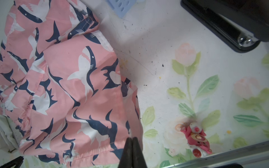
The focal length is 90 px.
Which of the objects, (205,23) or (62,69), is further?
(62,69)

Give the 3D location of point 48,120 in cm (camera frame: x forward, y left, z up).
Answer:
(29.2, 26.0, -9.4)

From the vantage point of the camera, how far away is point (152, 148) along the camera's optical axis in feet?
0.85

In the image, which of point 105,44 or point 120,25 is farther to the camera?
point 120,25

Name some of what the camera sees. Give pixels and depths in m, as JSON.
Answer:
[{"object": "pink garment", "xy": [73, 87], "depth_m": 0.231}]

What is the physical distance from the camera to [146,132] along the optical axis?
0.835ft

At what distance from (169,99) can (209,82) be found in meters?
0.09

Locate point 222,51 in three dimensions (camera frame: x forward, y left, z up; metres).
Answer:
(0.189, -0.181, 0.071)

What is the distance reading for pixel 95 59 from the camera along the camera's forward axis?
20.4 cm

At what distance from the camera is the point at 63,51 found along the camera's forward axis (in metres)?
0.21

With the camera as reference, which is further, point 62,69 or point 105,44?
point 62,69

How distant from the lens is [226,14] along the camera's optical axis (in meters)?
0.15

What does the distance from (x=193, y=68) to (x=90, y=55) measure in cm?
22.5

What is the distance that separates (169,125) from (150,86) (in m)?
0.10

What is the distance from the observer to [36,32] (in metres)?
0.27

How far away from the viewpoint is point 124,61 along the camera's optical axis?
238 mm

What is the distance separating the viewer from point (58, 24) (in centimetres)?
24.7

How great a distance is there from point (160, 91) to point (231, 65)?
0.14m
